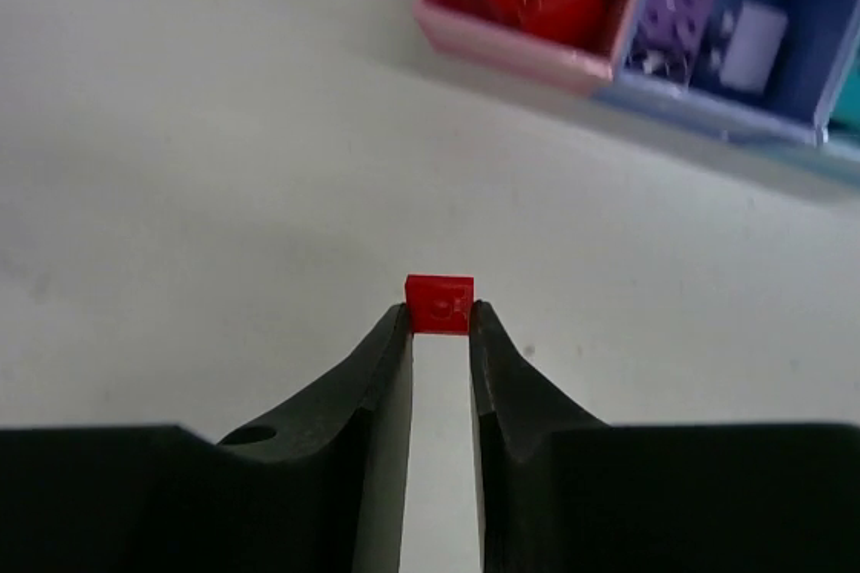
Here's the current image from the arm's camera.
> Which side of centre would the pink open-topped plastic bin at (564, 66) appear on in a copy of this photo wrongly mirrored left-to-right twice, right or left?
right
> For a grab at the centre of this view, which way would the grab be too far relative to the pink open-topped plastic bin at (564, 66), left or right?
left
